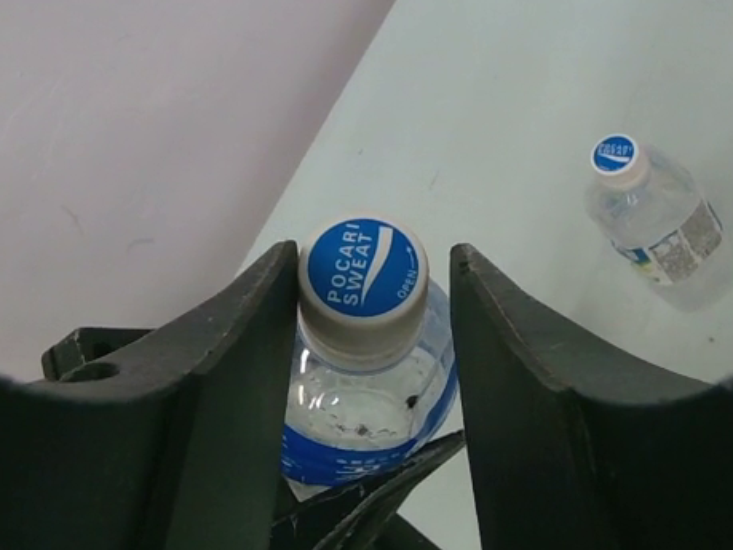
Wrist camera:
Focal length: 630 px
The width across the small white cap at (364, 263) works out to 2.7 cm.
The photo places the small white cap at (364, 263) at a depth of 13.7 cm.
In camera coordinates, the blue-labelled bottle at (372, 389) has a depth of 15.8 cm.
